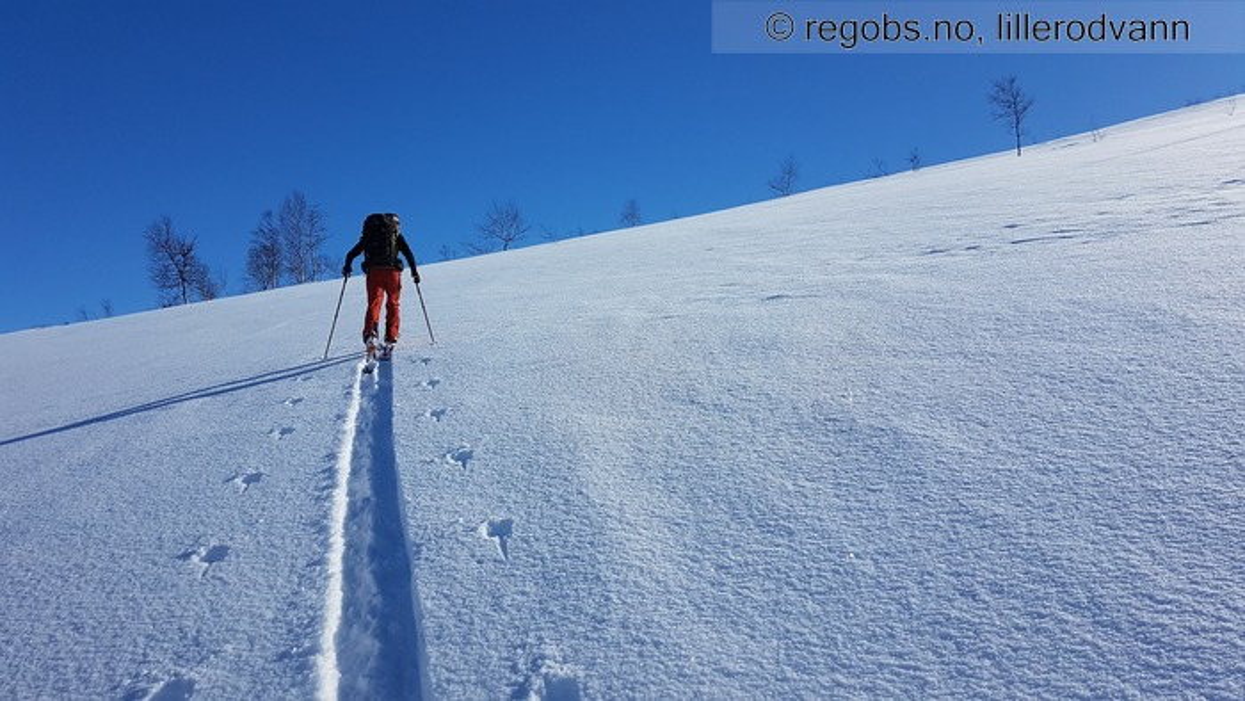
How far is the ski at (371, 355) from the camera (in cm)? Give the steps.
Edge pixels: (373, 337), (368, 374)
True size: about 36.0 cm
Apparent size = sqrt((373 - 368)^2 + (374 - 337)^2) = 37 px
Focal length: about 620 px
Depth = focal length * true size / apparent size = 620 * 36.0 / 37 = 603.2 cm
